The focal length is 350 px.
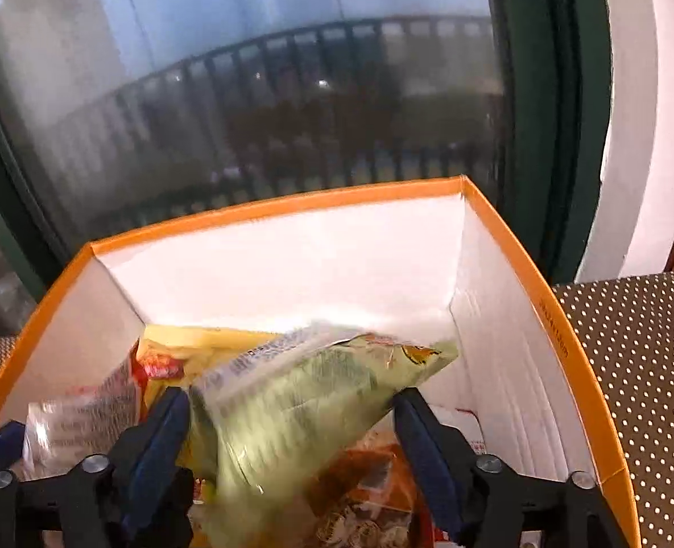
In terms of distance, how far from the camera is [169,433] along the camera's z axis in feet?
0.281

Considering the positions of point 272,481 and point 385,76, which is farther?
point 385,76

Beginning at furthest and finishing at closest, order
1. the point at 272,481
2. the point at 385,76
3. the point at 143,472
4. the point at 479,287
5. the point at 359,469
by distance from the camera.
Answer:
the point at 385,76 → the point at 479,287 → the point at 359,469 → the point at 272,481 → the point at 143,472

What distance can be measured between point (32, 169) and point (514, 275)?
0.673 meters

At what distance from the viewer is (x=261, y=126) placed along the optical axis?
1.367ft

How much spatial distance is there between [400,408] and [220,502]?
0.212 feet

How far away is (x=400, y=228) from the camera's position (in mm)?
242

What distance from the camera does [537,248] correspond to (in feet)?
1.613

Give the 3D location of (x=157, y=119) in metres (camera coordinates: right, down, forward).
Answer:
(-0.233, -0.216, 0.396)

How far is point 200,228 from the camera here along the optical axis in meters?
0.242

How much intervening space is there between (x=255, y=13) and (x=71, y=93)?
0.286 meters

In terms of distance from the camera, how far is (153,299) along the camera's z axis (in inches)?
11.18

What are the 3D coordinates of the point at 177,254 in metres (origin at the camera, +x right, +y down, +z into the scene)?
(-0.124, -0.017, 0.255)

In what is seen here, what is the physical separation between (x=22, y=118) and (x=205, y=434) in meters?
0.605

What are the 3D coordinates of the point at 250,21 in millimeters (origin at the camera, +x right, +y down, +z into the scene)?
(-89, -303, 328)

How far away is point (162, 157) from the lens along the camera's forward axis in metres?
0.433

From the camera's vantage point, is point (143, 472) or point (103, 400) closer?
point (143, 472)

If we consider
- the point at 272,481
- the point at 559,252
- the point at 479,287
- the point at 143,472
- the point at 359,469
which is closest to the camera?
the point at 143,472

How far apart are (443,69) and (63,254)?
0.685 metres

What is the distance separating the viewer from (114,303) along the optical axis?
0.268 meters

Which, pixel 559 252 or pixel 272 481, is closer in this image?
pixel 272 481

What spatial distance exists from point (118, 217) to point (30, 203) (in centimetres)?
18.4

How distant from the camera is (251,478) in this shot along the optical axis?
85 millimetres
